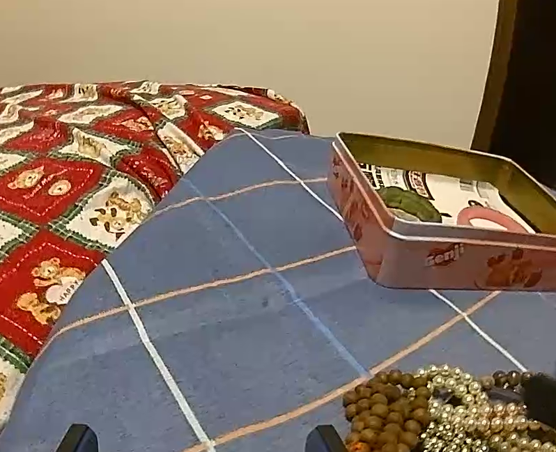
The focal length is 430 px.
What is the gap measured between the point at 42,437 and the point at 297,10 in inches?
58.11

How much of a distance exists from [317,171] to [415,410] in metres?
0.265

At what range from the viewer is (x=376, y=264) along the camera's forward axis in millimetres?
269

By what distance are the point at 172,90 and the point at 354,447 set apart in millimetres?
571

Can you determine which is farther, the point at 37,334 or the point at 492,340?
the point at 492,340

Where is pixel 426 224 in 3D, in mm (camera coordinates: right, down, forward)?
(89, -4, 247)

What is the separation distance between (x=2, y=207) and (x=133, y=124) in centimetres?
20.0

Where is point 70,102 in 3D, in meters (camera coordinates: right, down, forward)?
(-0.305, -0.206, 0.591)

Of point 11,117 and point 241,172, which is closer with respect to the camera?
point 241,172

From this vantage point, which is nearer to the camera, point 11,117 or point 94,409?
point 94,409

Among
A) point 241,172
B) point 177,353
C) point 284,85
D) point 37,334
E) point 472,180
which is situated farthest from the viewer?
point 284,85

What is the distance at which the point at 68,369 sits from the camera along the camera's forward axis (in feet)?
0.561

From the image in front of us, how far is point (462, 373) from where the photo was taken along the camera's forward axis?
19.2 cm

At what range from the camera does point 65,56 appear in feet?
5.229

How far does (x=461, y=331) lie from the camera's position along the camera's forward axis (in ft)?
0.786

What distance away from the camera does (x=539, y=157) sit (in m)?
2.518

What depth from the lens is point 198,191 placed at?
328mm

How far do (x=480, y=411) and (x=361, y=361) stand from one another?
0.068 meters

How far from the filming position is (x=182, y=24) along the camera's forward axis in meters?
1.451

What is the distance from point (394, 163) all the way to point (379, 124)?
1.165 m

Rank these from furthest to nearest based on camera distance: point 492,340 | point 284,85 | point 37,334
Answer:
point 284,85
point 492,340
point 37,334

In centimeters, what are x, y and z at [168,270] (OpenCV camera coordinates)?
(-6.3, 2.6, 24.4)

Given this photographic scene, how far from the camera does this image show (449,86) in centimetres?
134.5
